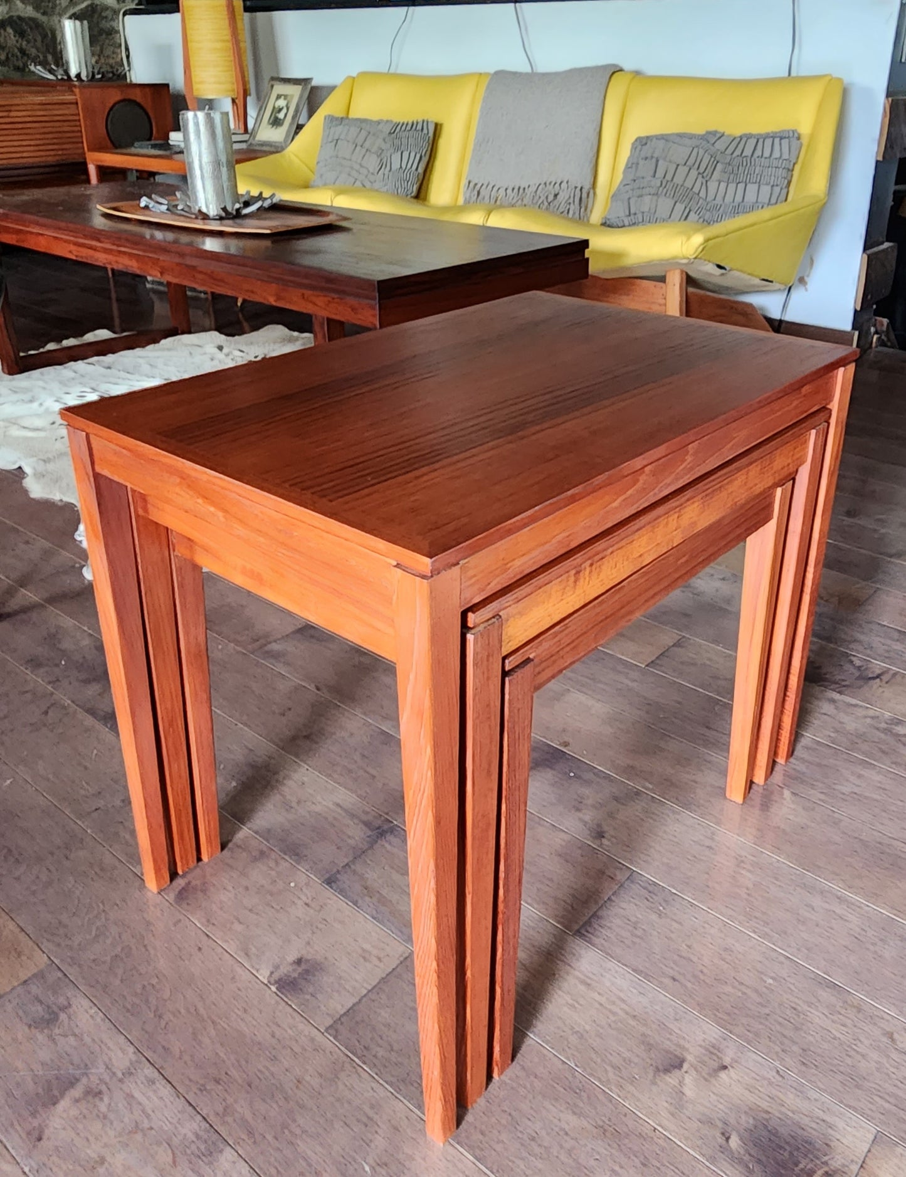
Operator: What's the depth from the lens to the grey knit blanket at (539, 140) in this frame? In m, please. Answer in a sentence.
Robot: The grey knit blanket at (539, 140) has a depth from the camera of 3.87 meters.
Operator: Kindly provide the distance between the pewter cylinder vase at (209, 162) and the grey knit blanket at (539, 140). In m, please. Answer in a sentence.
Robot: The pewter cylinder vase at (209, 162) and the grey knit blanket at (539, 140) are 1.12 meters apart.
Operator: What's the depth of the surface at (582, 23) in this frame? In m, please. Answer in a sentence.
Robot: Relative to the camera, the surface at (582, 23) sits at a depth of 3.94 meters.
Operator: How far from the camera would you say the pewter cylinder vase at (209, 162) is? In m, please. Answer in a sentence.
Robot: In camera coordinates, the pewter cylinder vase at (209, 162) has a depth of 3.05 meters.
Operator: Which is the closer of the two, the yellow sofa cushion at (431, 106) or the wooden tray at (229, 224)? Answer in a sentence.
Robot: In the depth comparison of the yellow sofa cushion at (431, 106) and the wooden tray at (229, 224), the closer one is the wooden tray.
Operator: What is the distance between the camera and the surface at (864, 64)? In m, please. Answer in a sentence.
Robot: In camera coordinates, the surface at (864, 64) has a depth of 3.46 meters.
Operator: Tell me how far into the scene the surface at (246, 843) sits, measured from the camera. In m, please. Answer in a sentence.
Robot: The camera sees the surface at (246, 843) at a depth of 2.15 meters.
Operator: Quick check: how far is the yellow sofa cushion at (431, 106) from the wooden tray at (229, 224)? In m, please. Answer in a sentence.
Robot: A string stretched from the yellow sofa cushion at (431, 106) to the wooden tray at (229, 224) would measure 1.37 meters.
